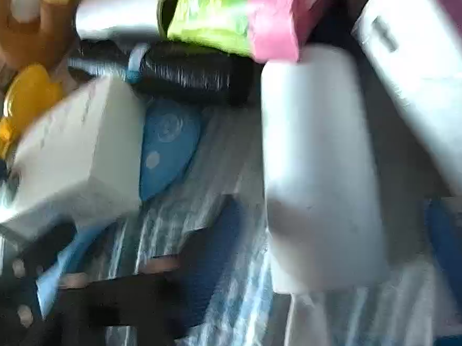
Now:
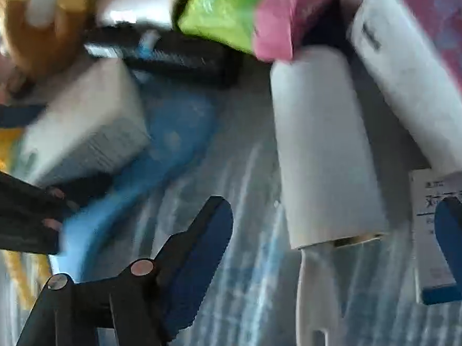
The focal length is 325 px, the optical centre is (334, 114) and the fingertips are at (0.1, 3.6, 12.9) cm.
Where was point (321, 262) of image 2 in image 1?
[313, 307]
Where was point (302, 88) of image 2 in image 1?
[299, 94]
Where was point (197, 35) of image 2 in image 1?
[183, 40]
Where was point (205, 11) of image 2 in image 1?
[191, 11]
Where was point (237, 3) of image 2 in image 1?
out of view
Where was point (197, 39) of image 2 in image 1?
[183, 45]
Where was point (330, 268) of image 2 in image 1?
[323, 314]
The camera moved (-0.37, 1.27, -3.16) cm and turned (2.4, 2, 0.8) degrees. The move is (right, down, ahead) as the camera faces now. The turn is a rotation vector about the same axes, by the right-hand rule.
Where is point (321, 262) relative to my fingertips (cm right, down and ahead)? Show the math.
In image 1: (313, 307)
Lens distortion: too large to triangulate
Depth by eye ≈ 14.1 cm
Right of the camera ≈ -0.6 cm
Down from the camera ≈ 6.9 cm
Offset = (right, down, depth) - fingertips = (-0.6, 6.9, 14.1) - (0.1, 3.6, 12.9) = (-0.7, 3.3, 1.2) cm
Between the fingers? no
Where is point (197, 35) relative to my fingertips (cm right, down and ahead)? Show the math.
In image 1: (183, 40)
Lens distortion: too large to triangulate
Depth by eye ≈ 19.6 cm
Right of the camera ≈ -9.0 cm
Down from the camera ≈ -5.2 cm
Offset = (right, down, depth) - fingertips = (-9.0, -5.2, 19.6) - (0.1, 3.6, 12.9) = (-9.1, -8.8, 6.7) cm
Between the fingers? no
